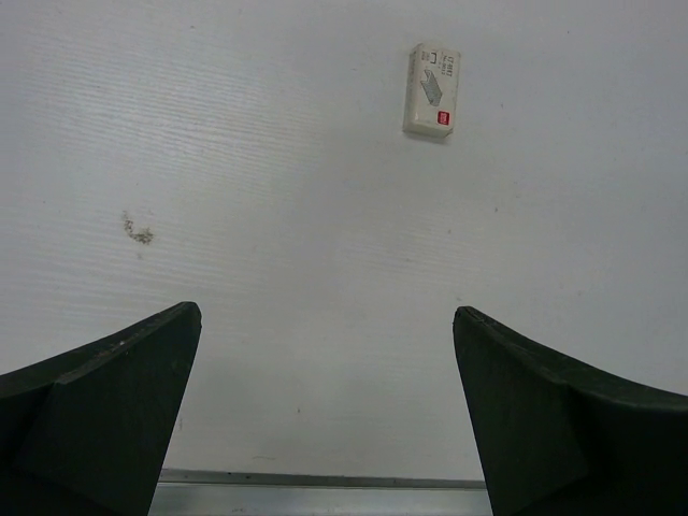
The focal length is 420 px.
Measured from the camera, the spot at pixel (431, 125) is 270 millimetres away.
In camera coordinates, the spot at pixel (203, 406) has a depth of 256 millimetres.
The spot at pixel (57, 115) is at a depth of 235 millimetres.
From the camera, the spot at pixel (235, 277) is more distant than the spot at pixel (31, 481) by 188 millimetres.
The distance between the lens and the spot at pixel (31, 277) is 234 millimetres.
